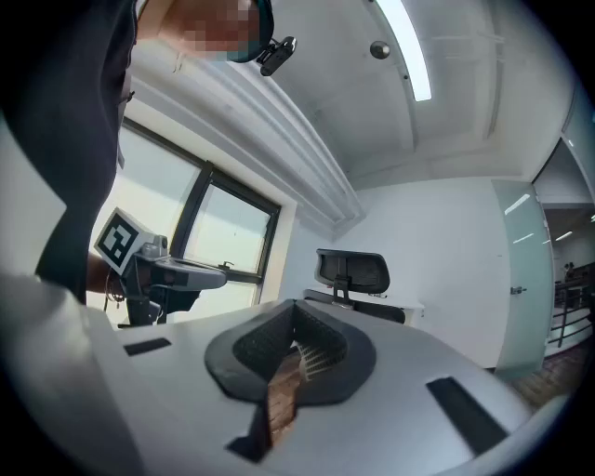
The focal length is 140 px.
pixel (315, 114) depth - 174.9 centimetres.
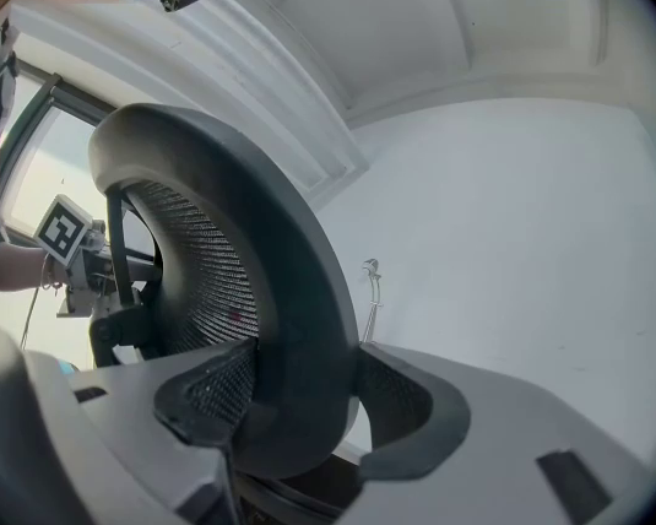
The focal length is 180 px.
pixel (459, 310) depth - 64.7 centimetres.
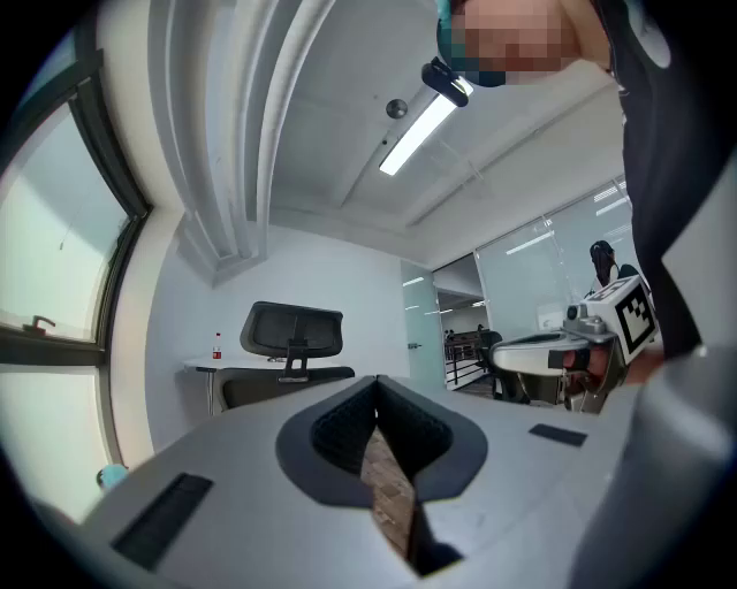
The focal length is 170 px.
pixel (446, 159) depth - 203.1 centimetres.
